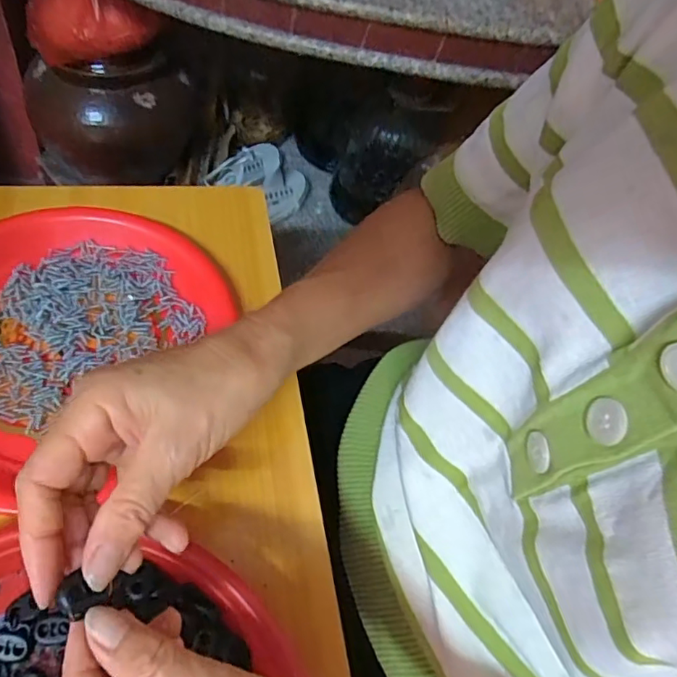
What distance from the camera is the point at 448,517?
0.33 meters

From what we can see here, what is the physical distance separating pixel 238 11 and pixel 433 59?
21.1 cm

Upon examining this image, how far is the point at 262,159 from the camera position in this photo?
107.2 cm

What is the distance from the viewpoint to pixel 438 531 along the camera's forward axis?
330 millimetres

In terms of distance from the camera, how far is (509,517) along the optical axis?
11.35 inches

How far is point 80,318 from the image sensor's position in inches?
14.13

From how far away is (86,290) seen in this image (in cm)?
37.2

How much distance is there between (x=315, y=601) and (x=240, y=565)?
47 mm

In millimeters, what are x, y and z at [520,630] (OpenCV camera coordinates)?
(87, 147, 312)

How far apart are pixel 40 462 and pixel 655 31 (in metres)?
0.30

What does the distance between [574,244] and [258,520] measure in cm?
22.7

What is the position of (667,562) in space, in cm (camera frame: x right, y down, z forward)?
(9.9, 6.9, 20.0)

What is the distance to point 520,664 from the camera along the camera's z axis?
0.32 m

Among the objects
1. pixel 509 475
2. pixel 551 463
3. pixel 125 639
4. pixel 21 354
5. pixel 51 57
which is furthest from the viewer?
pixel 51 57

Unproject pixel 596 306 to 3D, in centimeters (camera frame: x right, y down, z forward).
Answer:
(9.5, -1.4, 23.4)

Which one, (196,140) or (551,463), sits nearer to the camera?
(551,463)

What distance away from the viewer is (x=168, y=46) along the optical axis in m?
0.77

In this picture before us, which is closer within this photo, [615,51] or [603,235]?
[603,235]

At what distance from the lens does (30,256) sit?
14.76 inches

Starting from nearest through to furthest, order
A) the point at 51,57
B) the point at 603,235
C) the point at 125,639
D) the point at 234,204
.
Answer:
the point at 125,639 → the point at 603,235 → the point at 234,204 → the point at 51,57

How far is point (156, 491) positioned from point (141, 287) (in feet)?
0.71

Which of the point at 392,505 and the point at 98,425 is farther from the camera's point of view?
the point at 392,505

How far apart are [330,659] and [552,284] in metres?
0.23
